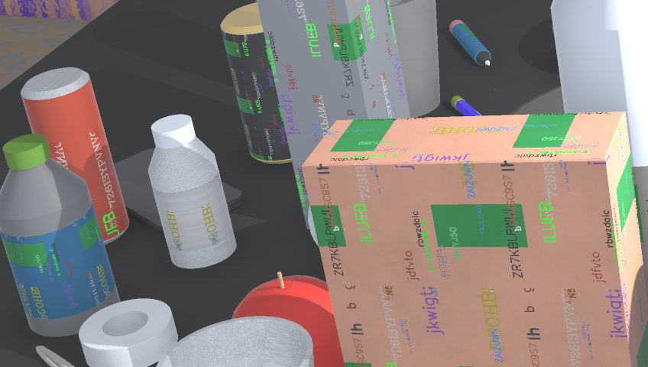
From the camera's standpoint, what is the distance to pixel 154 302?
106.8 centimetres

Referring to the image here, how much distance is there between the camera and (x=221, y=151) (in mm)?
1329

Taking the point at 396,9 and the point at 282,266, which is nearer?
the point at 282,266

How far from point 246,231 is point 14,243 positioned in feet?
0.636

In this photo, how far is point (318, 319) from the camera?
91.4 cm

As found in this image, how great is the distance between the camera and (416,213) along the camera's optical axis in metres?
0.796

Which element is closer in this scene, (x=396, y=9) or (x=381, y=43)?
(x=381, y=43)

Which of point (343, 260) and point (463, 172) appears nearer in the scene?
point (463, 172)

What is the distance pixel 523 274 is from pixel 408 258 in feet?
0.202

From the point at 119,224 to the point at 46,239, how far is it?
0.155 metres

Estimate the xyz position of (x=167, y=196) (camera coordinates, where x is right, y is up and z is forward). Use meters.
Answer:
(-0.113, -0.009, 1.120)

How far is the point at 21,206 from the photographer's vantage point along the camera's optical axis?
1.052 m

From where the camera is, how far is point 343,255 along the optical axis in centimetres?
82.4

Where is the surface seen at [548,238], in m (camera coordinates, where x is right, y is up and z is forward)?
(0.112, -0.028, 0.776)

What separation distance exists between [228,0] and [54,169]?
0.665 meters

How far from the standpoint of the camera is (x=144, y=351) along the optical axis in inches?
40.37

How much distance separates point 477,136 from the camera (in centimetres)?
79.6

